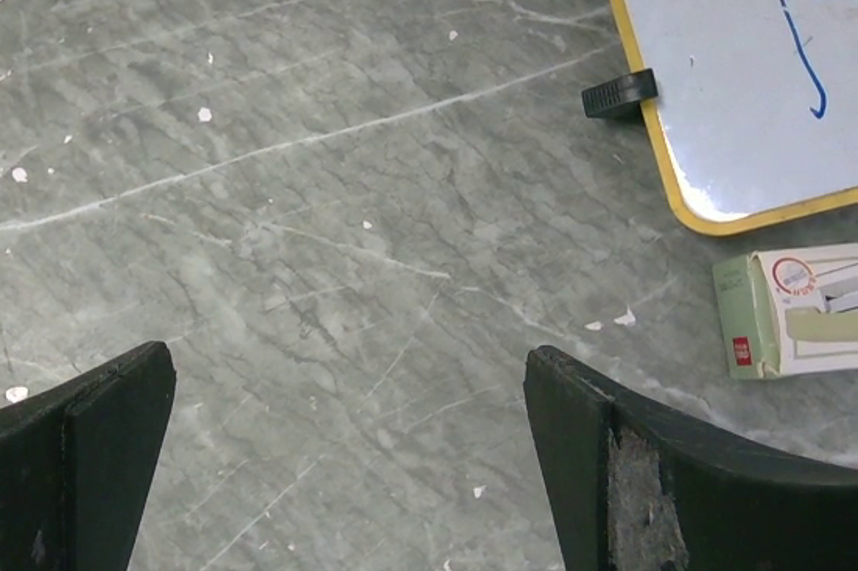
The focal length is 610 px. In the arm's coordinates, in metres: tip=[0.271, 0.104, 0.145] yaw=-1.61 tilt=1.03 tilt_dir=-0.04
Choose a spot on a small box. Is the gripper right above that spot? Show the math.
Small box: at (787, 301)
Spot straight below the gripper: (364, 361)
Error right in the image ≈ 0.177 m
Error up in the image ≈ 0.025 m
Image right, in the arm's axes = (cos(yaw), sin(yaw)) = (cos(-1.61), sin(-1.61)) = (-0.039, -0.999)
Image up, in the arm's axes = (-sin(yaw), cos(yaw)) = (0.999, -0.039)
Move = error right × image right + error up × image up = 0.177 × (-0.039, -0.999) + 0.025 × (0.999, -0.039) = (0.018, -0.178) m
New position = tip + move = (0.271, 0.104) + (0.018, -0.178) = (0.289, -0.074) m
Length of the move = √(0.018² + (-0.178)²) = 0.179 m
Lined up (within 0.02 m)? 0.179 ≥ 0.02, so no
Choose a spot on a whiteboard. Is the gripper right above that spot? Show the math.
Whiteboard: at (738, 5)
Spot straight below the gripper: (364, 361)
Error right in the image ≈ 0.160 m
Error up in the image ≈ 0.151 m
Image right, in the arm's axes = (cos(yaw), sin(yaw)) = (cos(-1.61), sin(-1.61)) = (-0.039, -0.999)
Image up, in the arm's axes = (-sin(yaw), cos(yaw)) = (0.999, -0.039)
Move = error right × image right + error up × image up = 0.160 × (-0.039, -0.999) + 0.151 × (0.999, -0.039) = (0.145, -0.166) m
New position = tip + move = (0.271, 0.104) + (0.145, -0.166) = (0.416, -0.062) m
Length of the move = √(0.145² + (-0.166)²) = 0.220 m
Lined up (within 0.02 m)? 0.220 ≥ 0.02, so no
